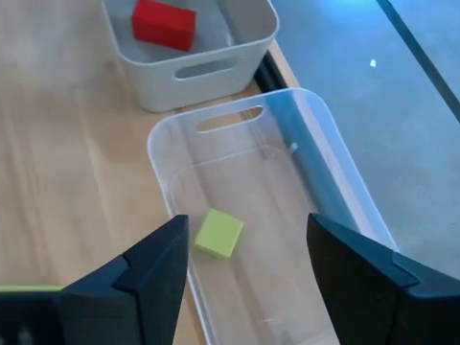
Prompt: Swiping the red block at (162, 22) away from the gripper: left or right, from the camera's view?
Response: left

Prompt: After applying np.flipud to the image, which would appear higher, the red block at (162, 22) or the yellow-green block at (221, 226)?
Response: the yellow-green block

